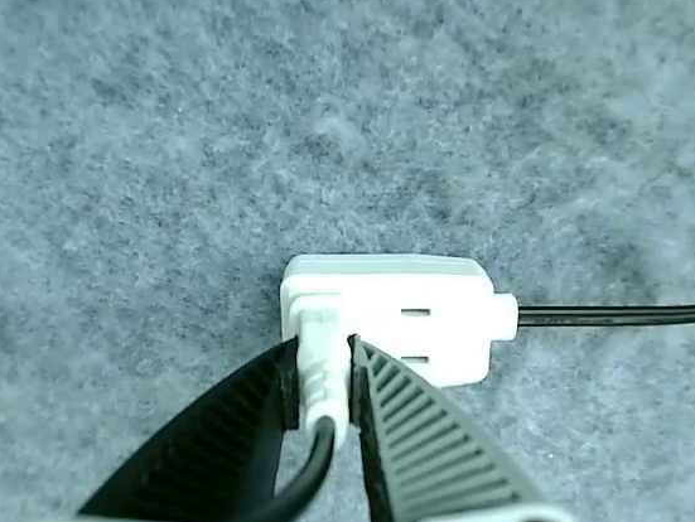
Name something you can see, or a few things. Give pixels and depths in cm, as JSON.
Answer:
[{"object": "outlet block", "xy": [406, 305], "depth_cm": 12.7}, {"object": "grey desk", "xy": [128, 126], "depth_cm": 12.9}, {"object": "white plug", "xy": [322, 383], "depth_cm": 11.4}]

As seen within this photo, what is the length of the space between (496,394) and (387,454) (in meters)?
0.079

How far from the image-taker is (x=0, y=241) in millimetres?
138

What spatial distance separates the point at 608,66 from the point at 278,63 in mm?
73

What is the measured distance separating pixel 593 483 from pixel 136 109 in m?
0.167

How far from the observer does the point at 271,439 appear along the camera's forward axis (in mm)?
106

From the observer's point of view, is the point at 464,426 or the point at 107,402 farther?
the point at 107,402

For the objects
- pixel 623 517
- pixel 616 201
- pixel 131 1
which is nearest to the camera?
pixel 131 1

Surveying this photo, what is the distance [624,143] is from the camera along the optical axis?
0.135m

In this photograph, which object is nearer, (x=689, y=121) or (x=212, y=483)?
(x=212, y=483)

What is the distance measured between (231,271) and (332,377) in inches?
1.76

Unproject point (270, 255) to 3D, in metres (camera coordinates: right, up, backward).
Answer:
(-0.019, 0.001, -0.143)

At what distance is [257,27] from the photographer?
12.3 cm

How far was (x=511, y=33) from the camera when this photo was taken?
12.5cm

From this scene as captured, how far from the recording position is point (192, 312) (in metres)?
0.148

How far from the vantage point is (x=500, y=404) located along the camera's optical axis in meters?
0.163

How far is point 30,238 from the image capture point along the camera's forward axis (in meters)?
0.139

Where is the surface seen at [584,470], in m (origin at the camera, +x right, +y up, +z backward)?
(0.073, -0.064, -0.174)
